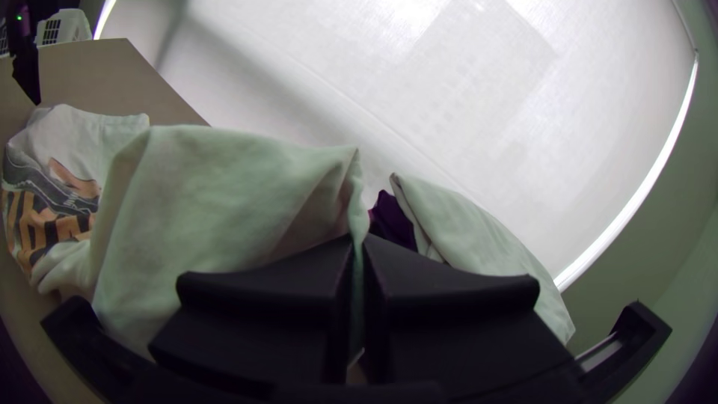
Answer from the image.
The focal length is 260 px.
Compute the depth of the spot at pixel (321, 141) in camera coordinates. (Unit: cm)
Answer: Approx. 51.8 centimetres
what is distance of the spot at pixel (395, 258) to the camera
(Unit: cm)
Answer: Approx. 6.7 centimetres
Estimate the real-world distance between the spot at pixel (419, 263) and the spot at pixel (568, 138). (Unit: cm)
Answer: Approx. 58.3 centimetres
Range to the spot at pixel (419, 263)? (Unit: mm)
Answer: Approx. 63 millimetres
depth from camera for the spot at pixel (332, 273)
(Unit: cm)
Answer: Approx. 5.7 centimetres
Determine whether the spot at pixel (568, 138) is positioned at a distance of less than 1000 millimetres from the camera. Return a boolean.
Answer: True
